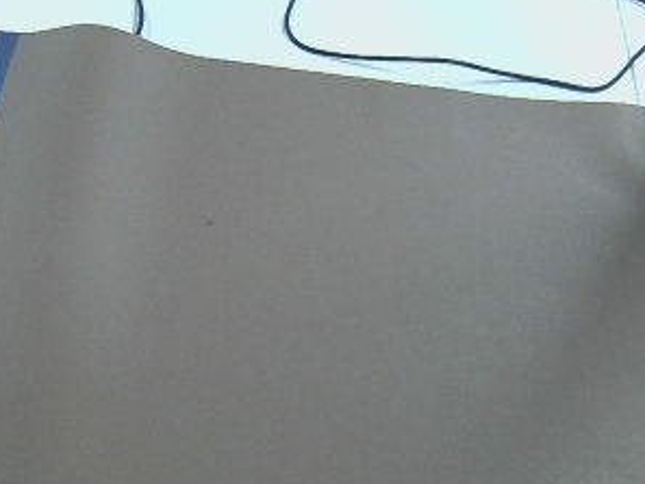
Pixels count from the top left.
Query: Which is closest to the camera between the spot at (509, 53) and the spot at (444, 157)?
Result: spot at (444, 157)
Query: how far away is the spot at (257, 456) from the spot at (509, 53)
Use inches.
Result: 18.1
Query: The spot at (600, 261) — depth? Use inches.
Result: 19.8
Query: Camera-to-spot at (163, 40) range? Use inches.
Result: 28.4
Query: Tell me which of the spot at (294, 281) and the spot at (257, 456) sits nearer to the lens.
Result: spot at (257, 456)
Query: Distance of the spot at (444, 157) relative to the spot at (298, 220)? Use inches.
Result: 3.5
